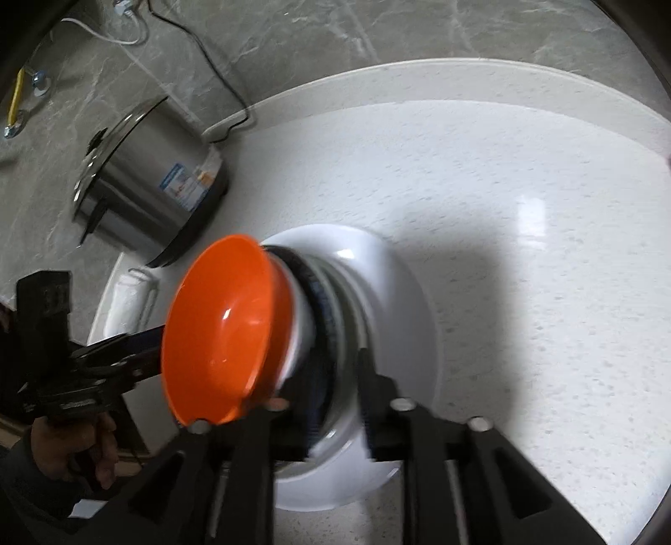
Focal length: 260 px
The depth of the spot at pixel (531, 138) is 17.1 cm.
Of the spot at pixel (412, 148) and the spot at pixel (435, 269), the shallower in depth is the spot at pixel (435, 269).
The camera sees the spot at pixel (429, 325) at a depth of 15.5 cm.
